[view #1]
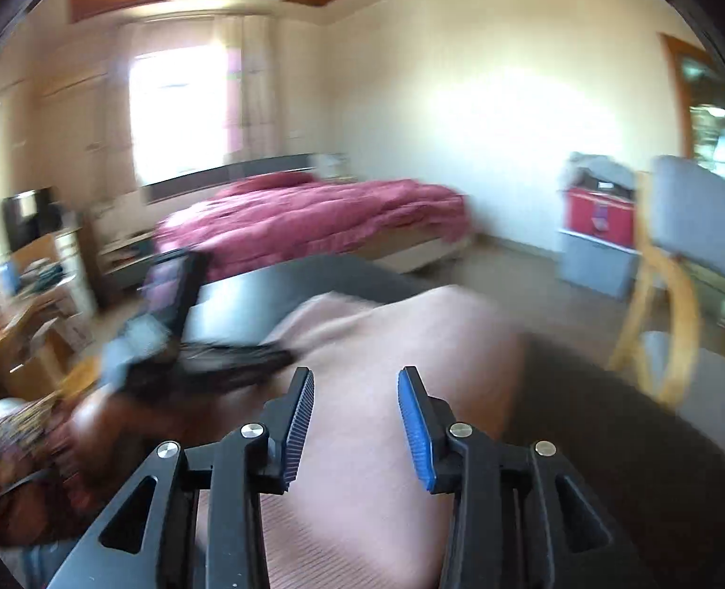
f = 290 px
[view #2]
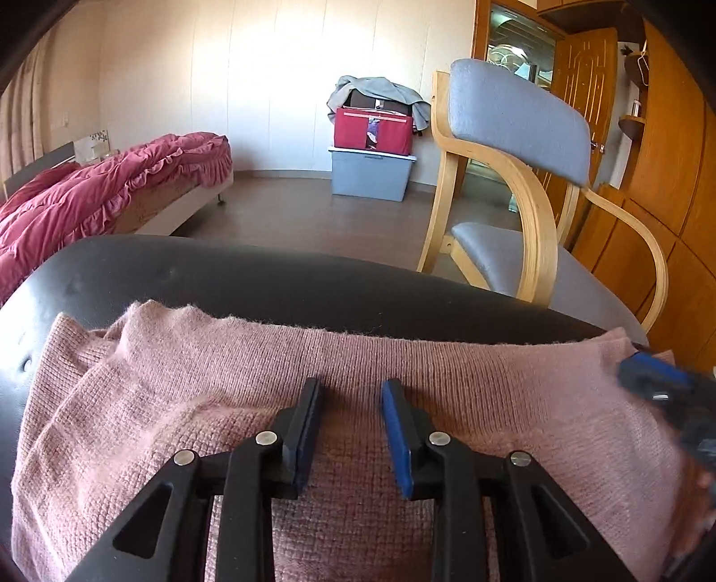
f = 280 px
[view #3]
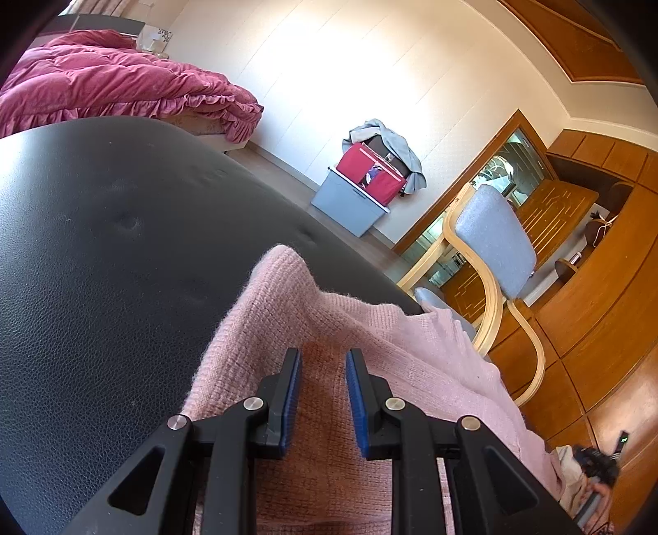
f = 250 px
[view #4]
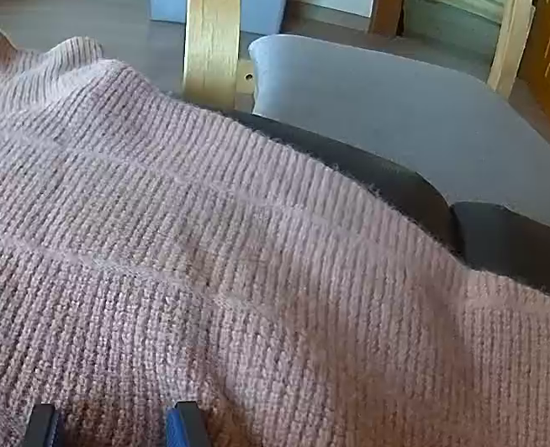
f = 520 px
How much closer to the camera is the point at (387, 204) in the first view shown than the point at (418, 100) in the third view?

0.49 metres

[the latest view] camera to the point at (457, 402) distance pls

0.13 metres

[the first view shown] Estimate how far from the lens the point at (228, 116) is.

2.19 metres

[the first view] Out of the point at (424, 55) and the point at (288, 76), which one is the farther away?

the point at (288, 76)

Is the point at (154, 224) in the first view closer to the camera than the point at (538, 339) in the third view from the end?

no

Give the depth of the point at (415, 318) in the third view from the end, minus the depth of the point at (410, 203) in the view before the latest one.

-1.94 metres

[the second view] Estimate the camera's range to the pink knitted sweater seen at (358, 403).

0.10 metres

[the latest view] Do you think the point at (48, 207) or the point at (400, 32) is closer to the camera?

the point at (48, 207)

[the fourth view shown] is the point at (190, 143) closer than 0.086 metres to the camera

no

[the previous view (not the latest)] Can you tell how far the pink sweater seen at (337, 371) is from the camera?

0.15 metres

